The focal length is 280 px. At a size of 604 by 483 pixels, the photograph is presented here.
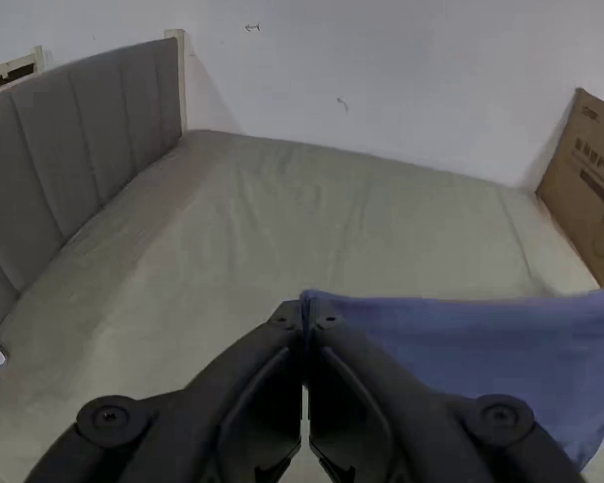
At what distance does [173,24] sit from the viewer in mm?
712

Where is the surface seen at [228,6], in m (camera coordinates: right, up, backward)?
(-0.246, 0.743, -0.665)

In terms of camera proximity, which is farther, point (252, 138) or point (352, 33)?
point (252, 138)

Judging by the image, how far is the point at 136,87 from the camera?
1.968ft

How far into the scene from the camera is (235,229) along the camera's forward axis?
61.1 centimetres

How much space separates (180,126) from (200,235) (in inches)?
21.95

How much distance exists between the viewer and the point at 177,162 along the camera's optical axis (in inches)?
31.00

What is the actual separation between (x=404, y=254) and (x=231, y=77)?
80.1 centimetres

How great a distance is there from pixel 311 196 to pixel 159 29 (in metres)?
0.83

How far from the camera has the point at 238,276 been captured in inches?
20.65

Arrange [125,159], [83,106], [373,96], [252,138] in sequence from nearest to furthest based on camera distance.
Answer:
[83,106] → [125,159] → [373,96] → [252,138]

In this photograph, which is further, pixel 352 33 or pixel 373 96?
pixel 373 96

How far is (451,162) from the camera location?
949mm

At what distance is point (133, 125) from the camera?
25.16 inches

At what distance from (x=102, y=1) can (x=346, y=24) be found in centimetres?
97.8

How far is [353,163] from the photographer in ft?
2.96

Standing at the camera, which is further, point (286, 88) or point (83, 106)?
point (286, 88)

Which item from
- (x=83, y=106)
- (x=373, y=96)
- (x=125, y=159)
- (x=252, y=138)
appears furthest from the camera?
(x=252, y=138)

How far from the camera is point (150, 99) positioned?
0.68 meters

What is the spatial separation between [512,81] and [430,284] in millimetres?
793

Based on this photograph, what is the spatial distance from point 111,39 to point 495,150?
1.60 metres

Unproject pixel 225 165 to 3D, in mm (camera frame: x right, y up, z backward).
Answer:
(-232, 222, -803)

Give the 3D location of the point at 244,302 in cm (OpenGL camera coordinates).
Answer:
(-10.0, -10.9, -48.4)
